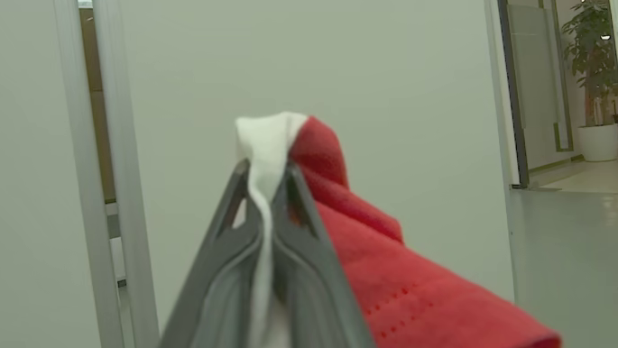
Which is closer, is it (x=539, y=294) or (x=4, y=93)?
(x=4, y=93)

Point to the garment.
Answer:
[441, 334]

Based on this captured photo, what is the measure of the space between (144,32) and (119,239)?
31.6 centimetres

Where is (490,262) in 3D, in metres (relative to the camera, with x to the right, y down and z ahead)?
(0.453, 0.221, 1.189)

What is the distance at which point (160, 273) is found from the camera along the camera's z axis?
2.154 ft

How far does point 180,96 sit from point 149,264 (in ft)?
0.87

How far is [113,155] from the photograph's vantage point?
2.003 feet

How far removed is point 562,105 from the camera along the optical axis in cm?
424.9

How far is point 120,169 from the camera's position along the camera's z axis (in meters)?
0.62

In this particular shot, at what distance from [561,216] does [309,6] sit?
306.5 centimetres

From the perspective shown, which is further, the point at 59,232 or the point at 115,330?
the point at 115,330

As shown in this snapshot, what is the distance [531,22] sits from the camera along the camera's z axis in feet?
13.36

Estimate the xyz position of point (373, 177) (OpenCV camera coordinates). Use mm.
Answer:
(131, 4, 931)

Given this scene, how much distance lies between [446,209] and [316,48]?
0.50 m

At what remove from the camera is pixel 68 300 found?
22.78 inches

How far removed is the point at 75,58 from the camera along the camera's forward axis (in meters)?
0.58

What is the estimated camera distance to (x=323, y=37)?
33.63 inches

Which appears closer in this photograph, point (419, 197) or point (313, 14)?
point (313, 14)
